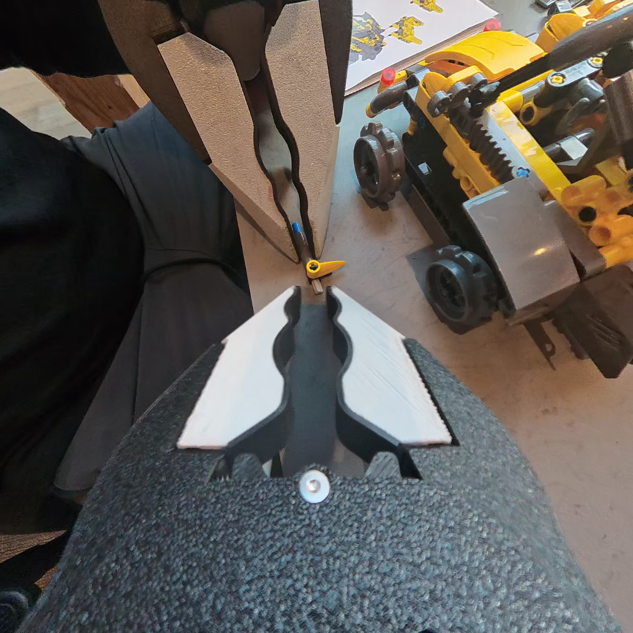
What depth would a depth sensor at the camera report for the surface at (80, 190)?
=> 8.8 inches
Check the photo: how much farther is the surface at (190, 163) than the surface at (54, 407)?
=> 4.0 inches
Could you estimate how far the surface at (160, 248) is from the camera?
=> 11.3 inches
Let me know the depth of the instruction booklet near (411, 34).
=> 7.5 inches
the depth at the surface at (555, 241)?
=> 3.5 inches
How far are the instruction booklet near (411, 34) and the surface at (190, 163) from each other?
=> 10.0 inches
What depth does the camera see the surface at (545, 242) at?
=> 3.5 inches
